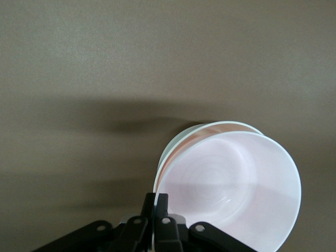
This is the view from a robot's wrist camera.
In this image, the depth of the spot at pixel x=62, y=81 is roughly 177 millimeters.
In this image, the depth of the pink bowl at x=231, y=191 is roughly 205 millimeters.
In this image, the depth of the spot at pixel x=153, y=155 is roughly 209 millimeters.
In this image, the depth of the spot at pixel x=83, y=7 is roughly 169 millimeters.
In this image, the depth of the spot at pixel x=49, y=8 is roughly 164 millimeters.
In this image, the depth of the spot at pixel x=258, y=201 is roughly 190 millimeters.
